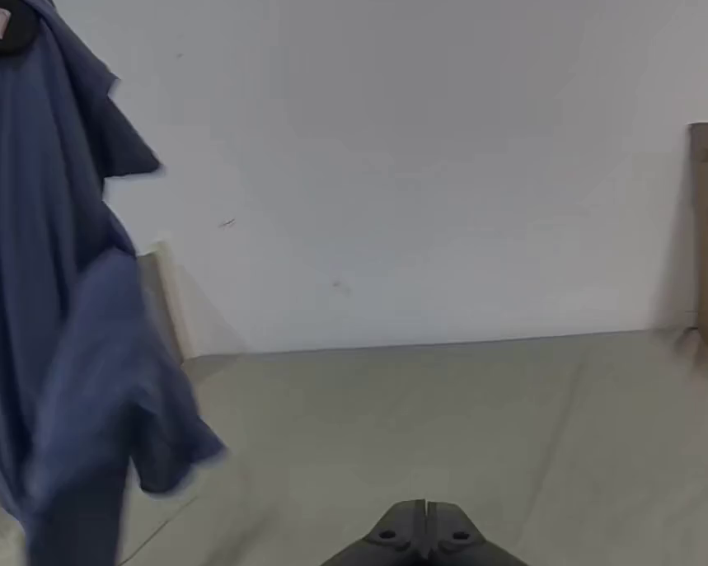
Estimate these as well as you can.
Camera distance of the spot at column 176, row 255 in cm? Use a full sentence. Relative to the camera, the spot at column 176, row 255 sits at a depth of 146.4 cm.
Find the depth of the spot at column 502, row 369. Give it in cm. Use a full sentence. The spot at column 502, row 369 sits 95.3 cm from the camera.
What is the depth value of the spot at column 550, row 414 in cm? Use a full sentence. The spot at column 550, row 414 has a depth from the camera of 72.7 cm.
